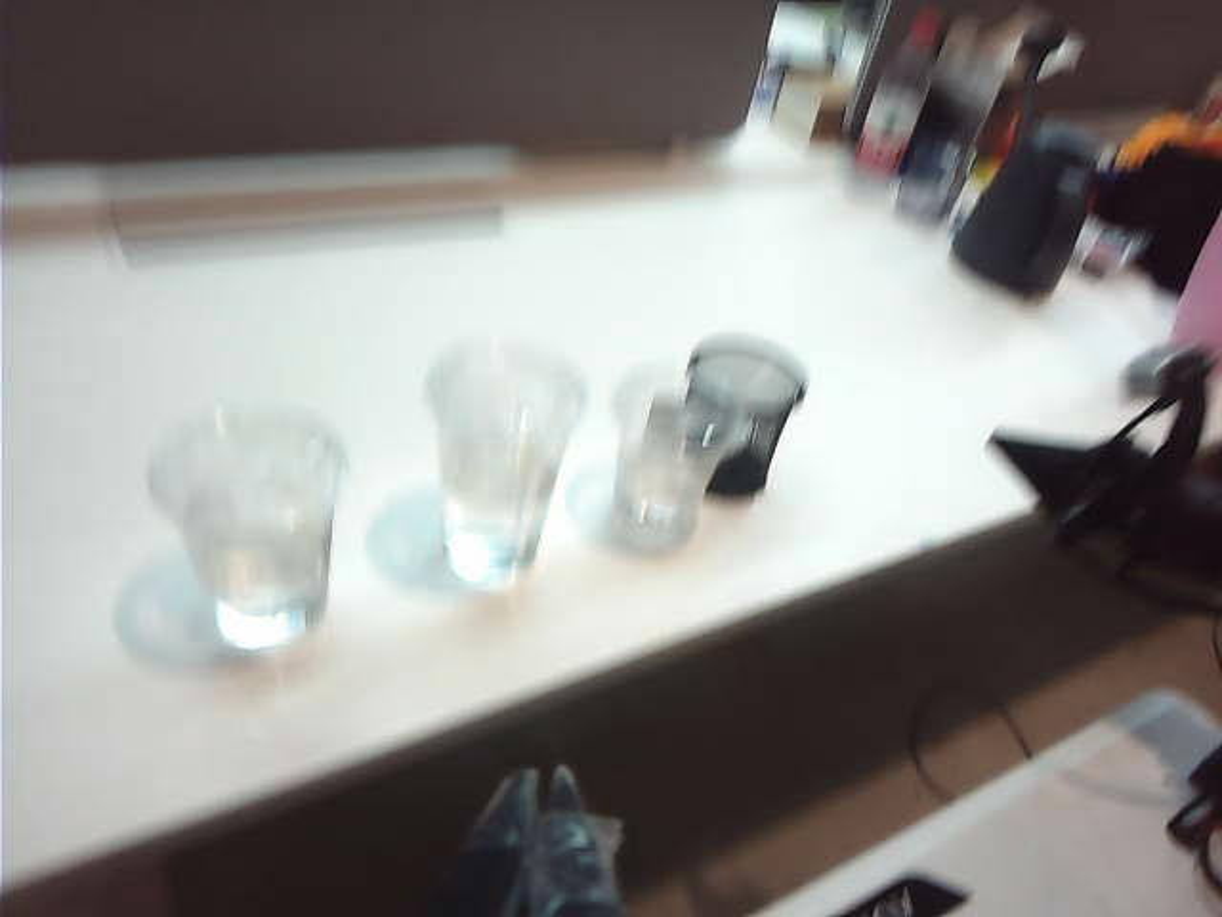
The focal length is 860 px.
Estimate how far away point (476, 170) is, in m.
1.054
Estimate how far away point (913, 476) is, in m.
0.753
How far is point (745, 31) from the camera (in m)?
1.095
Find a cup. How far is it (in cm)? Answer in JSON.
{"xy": [243, 478], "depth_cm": 44.9}
